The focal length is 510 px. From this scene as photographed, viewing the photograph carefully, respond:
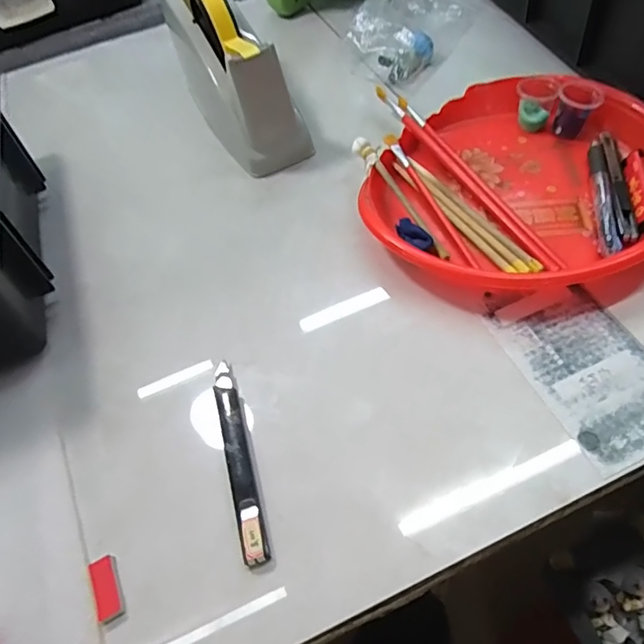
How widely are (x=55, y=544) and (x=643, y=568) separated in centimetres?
46.6

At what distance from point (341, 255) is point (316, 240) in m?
0.03

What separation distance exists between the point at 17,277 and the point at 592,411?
0.41 metres

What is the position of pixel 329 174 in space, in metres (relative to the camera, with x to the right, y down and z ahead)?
(0.009, -0.138, 0.495)

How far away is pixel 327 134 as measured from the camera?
529 mm

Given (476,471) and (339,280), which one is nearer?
(476,471)

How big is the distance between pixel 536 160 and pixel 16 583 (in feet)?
1.60

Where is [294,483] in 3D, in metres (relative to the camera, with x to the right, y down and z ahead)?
(-0.016, 0.100, 0.307)

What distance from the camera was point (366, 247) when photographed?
0.42m

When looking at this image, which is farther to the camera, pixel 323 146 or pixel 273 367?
pixel 323 146

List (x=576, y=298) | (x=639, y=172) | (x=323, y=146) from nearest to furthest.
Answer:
(x=576, y=298) < (x=639, y=172) < (x=323, y=146)

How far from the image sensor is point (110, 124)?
2.064 feet

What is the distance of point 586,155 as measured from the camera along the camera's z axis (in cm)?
42.9

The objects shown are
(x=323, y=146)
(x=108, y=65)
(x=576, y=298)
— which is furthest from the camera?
(x=108, y=65)

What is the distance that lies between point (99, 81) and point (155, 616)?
0.66 m

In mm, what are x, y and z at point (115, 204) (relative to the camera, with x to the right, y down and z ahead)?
(-196, -110, 518)

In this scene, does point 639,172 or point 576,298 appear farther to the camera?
point 639,172

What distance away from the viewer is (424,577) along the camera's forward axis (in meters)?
0.26

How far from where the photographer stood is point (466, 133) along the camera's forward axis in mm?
474

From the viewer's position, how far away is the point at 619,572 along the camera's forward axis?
0.41 metres

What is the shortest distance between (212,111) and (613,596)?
604 mm

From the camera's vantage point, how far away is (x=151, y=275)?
1.481 ft

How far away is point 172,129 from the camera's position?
0.60 metres
